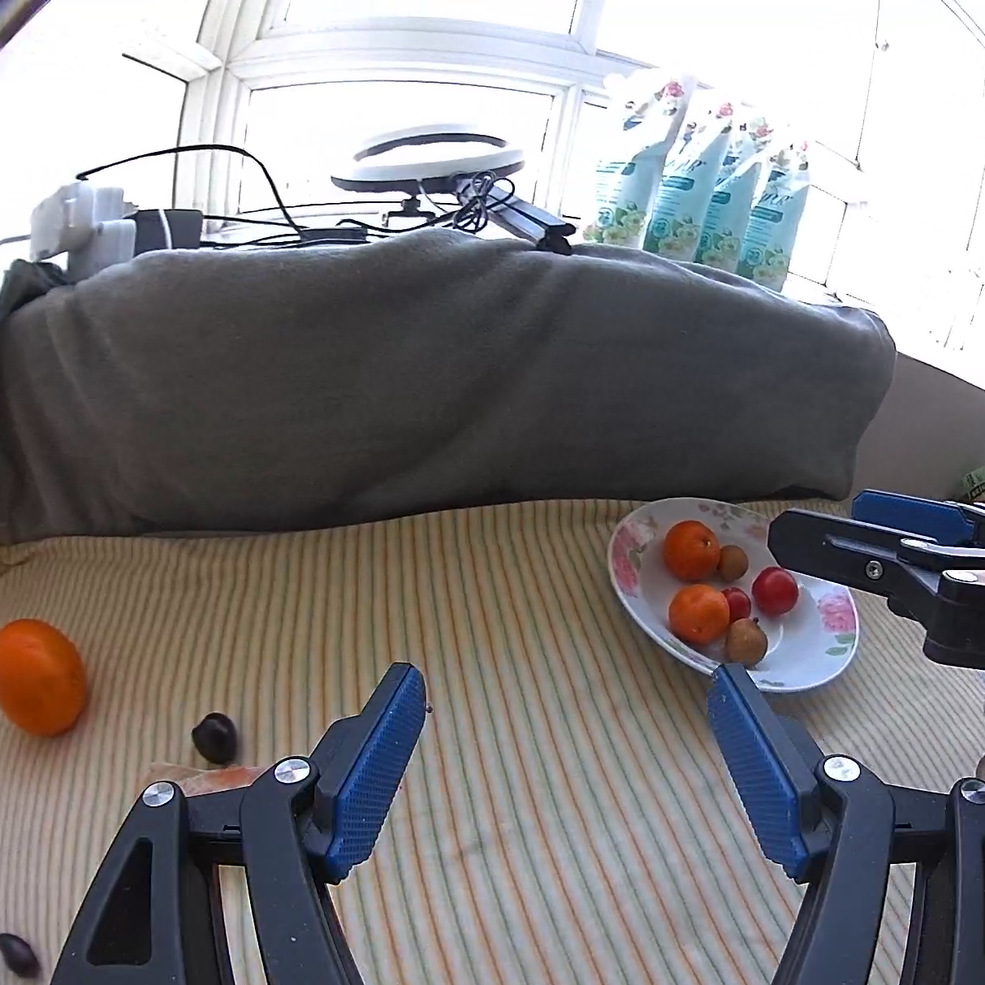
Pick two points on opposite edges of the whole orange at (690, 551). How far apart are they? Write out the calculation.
True size ~ 3.9 cm
Edge pixels: (663, 551), (719, 551)
Size in pixels = 719 - 663 = 56 px
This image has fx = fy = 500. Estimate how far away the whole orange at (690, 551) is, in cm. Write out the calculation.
Depth = focal length * true size / size in pixels = 500 * 3.9 / 56 = 34.8 cm
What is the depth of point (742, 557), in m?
0.339
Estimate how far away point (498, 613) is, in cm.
29.3
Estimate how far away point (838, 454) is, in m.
0.435
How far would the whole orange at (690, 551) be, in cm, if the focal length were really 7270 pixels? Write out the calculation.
Depth = focal length * true size / size in pixels = 7270 * 3.9 / 56 = 506.3 cm
